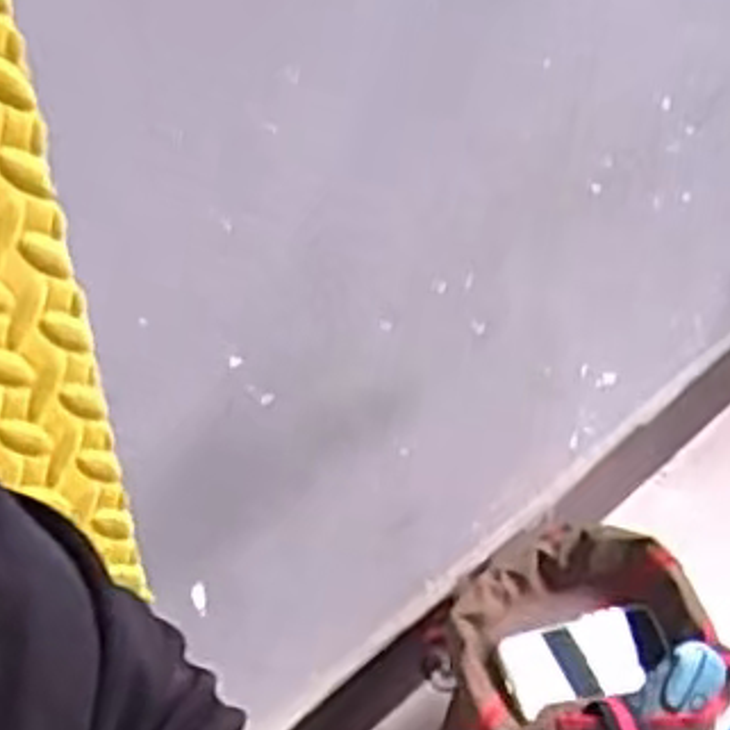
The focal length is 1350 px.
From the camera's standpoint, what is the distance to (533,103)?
100.6cm

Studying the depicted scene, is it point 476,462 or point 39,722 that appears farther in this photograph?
point 476,462

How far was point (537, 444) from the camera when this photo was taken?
46.13 inches

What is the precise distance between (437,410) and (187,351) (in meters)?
0.290

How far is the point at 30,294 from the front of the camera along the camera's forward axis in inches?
19.31

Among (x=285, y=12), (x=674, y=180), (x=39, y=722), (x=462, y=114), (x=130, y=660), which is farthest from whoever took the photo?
(x=674, y=180)

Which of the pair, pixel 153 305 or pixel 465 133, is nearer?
pixel 153 305

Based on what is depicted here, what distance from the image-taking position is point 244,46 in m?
0.719

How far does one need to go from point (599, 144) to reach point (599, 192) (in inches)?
1.60

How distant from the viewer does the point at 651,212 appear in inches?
46.88

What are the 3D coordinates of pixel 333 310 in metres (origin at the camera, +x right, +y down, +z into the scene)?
(-0.020, -0.035, 0.880)

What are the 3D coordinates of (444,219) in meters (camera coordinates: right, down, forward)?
(0.056, -0.101, 0.950)

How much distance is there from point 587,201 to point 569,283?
2.77 inches

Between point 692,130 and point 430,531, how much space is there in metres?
0.427

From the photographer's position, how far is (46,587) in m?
0.311

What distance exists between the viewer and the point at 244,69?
0.726 meters

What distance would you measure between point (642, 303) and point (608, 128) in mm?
210

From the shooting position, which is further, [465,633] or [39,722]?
[465,633]

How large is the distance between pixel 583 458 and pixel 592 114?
0.333 metres

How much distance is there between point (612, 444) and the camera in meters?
1.288

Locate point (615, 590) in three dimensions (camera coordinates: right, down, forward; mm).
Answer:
(201, 181, 1070)

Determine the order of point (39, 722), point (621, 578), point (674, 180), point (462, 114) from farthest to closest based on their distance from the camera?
point (674, 180), point (621, 578), point (462, 114), point (39, 722)

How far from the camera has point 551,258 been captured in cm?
108.9
